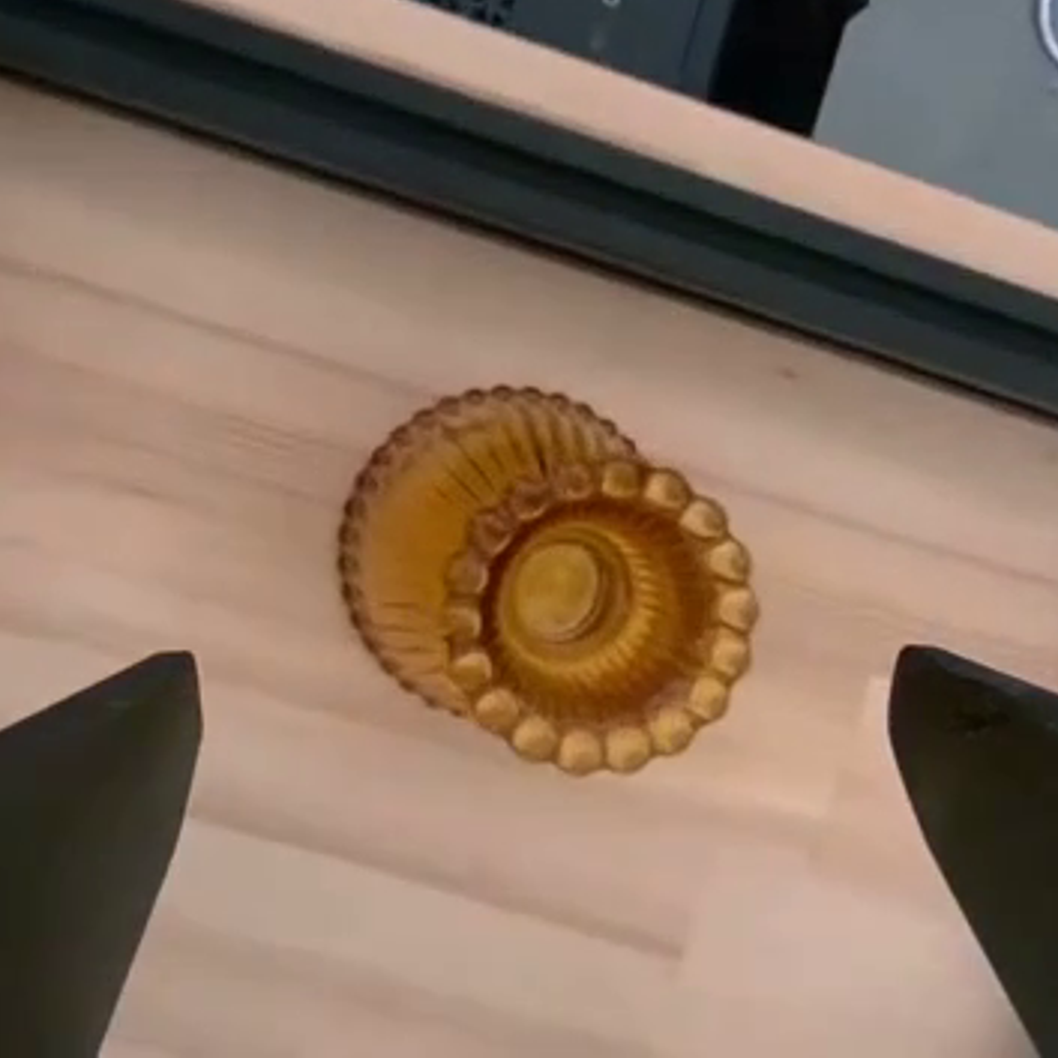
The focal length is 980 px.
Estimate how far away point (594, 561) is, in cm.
12.6
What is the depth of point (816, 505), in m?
0.209
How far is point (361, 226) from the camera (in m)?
0.199
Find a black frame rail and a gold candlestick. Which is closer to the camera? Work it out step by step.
Black frame rail: pixel (103, 40), depth ≈ 17.6 cm
Gold candlestick: pixel (543, 564), depth ≈ 12.4 cm
Comparison: 12.4 < 17.6
Closer to the camera: gold candlestick
